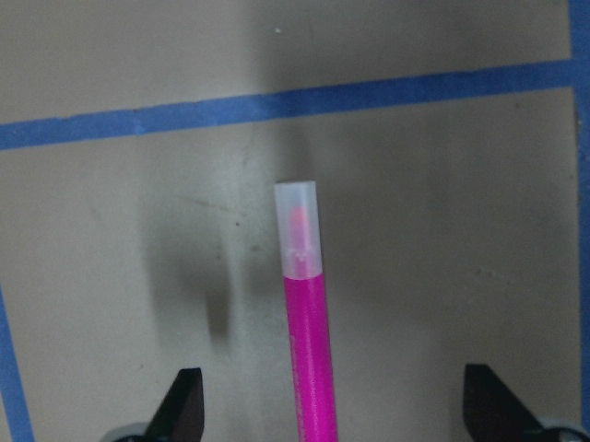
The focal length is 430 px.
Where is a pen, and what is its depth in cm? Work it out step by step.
Position in the image: (310, 341)
Endpoints: (287, 314), (327, 310)
Apparent span = √((327 − 287)² + (314 − 310)²) = 40 px
Physical span ≈ 1.6 cm
Distance = focal length × physical span ÷ apparent span = 430 × 1.6 ÷ 40 = 17.2 cm
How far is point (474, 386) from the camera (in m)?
0.136
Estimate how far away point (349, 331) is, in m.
0.176
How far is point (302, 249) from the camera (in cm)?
16.7
